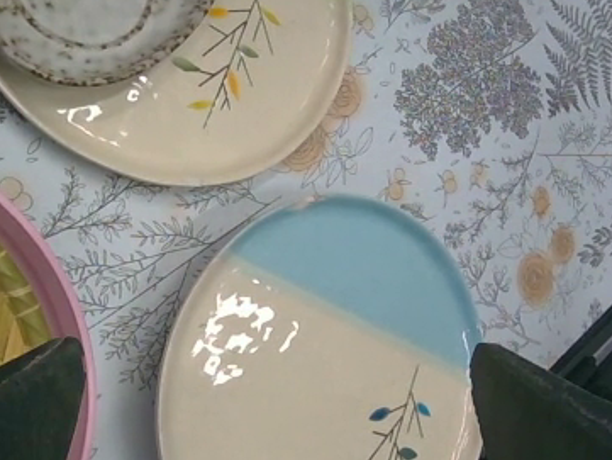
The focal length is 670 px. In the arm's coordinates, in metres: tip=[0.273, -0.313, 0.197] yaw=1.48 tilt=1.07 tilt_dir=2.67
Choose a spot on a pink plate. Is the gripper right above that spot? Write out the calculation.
Pink plate: at (38, 250)
Where the gripper would land: (55, 340)
Error right in the picture ≈ -0.023 m
Error up in the picture ≈ 0.034 m
Picture right, in the arm's axes = (cos(yaw), sin(yaw)) = (cos(1.48), sin(1.48)) = (0.091, 0.996)
Picture up, in the arm's axes = (-sin(yaw), cos(yaw)) = (-0.996, 0.091)
Move = error right × picture right + error up × picture up = -0.023 × (0.091, 0.996) + 0.034 × (-0.996, 0.091) = (-0.036, -0.020) m
Target = tip + move = (0.273, -0.313) + (-0.036, -0.020) = (0.237, -0.333) m
Distance to move = √((-0.036)² + (-0.020)²) = 0.041 m
Lined up (within 0.02 m)? 0.041 ≥ 0.02, so no
